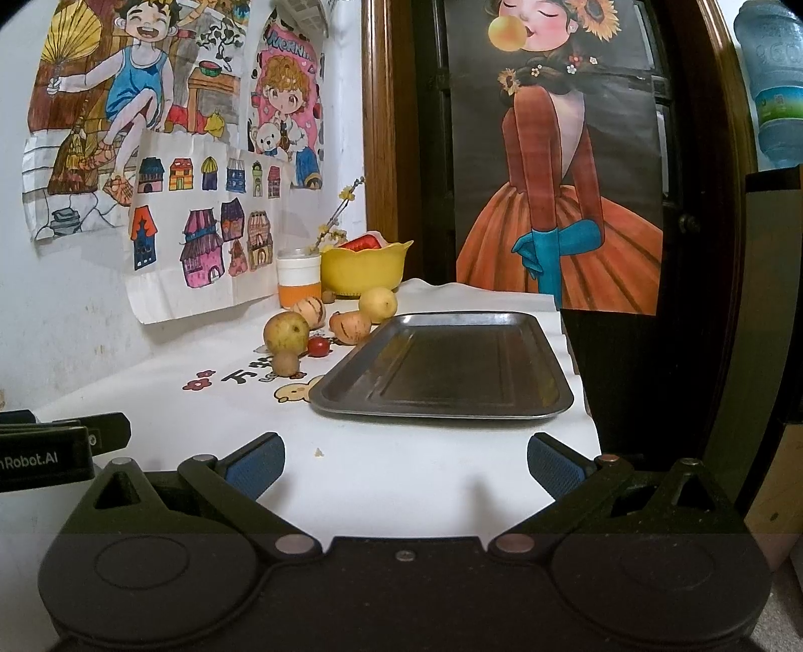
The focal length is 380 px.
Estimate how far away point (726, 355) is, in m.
0.64
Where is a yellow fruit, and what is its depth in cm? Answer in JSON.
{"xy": [285, 331], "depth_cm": 37.7}
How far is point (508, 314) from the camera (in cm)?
50.3
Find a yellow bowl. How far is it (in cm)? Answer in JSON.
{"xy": [350, 272], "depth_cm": 67.8}
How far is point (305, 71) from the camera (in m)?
0.62
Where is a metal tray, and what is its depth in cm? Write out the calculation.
Position in the image: (447, 365)
Endpoints: (336, 365), (559, 365)
Size in the image = 559 - 336 = 223 px
Physical size ≈ 20.5 cm
Depth = focal length · physical size / size in the image = 380 · 20.5 / 223 = 34.9 cm
